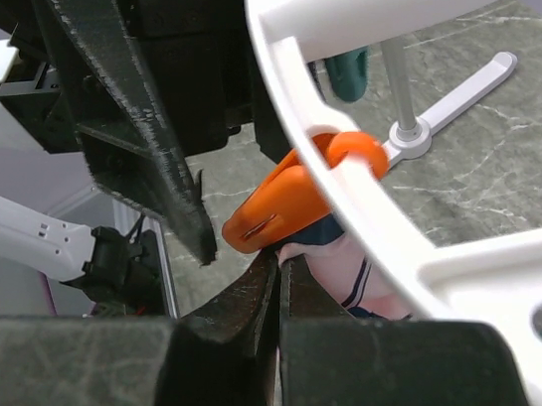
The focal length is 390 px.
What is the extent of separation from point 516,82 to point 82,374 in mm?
654

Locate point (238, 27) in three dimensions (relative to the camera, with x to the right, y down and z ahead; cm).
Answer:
(-1.3, -7.0, 15.5)

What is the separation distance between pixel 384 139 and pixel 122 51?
519 mm

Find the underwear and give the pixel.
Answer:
(354, 263)

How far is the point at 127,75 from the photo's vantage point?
115 mm

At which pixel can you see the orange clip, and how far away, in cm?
[279, 208], 12.3 cm

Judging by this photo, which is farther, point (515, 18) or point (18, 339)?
point (515, 18)

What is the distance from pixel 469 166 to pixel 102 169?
1.604ft

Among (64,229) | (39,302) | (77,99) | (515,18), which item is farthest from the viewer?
(39,302)

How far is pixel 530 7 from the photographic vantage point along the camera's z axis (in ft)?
1.93

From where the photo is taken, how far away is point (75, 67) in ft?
0.44

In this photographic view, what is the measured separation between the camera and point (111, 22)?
0.12 meters

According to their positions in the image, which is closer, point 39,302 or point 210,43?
point 210,43

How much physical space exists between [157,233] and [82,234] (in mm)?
183

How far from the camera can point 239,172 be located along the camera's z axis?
2.224 feet

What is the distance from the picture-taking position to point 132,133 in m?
0.13

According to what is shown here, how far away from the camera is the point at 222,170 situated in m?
0.70

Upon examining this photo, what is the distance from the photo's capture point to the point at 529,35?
566 mm

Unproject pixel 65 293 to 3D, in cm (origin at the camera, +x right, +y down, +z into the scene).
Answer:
(-36.6, 16.1, 71.8)
